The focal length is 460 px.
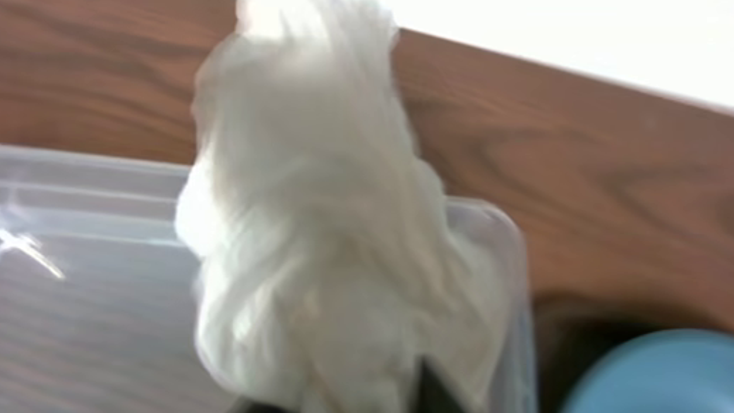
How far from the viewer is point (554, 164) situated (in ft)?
1.183

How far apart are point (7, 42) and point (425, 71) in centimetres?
32.7

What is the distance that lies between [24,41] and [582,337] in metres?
0.464

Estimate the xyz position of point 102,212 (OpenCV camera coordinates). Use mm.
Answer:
(-173, 4, 292)

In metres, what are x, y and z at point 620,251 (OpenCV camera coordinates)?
(0.184, 0.033, 0.338)

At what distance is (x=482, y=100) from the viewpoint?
0.375 meters

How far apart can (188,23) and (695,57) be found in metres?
0.396

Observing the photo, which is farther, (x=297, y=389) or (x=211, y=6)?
(x=211, y=6)

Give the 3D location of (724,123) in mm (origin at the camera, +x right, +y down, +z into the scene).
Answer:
(302, -70, 397)

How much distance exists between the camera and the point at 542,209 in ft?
1.127

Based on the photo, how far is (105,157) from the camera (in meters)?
0.315

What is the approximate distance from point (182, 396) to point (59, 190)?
158 mm

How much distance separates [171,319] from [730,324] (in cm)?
37.8

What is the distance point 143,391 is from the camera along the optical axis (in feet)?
0.846

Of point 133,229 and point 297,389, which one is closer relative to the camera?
point 297,389

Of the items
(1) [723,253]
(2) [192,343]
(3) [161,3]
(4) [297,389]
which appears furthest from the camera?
(3) [161,3]

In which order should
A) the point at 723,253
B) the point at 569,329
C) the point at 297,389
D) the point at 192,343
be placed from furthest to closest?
the point at 723,253 > the point at 569,329 > the point at 192,343 > the point at 297,389

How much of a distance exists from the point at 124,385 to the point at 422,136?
26.1 centimetres

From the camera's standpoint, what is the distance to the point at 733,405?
0.283 m

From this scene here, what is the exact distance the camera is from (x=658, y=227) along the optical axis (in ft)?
1.148

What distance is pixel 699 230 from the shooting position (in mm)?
353

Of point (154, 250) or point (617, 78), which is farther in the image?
point (617, 78)

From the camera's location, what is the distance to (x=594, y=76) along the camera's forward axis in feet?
1.293
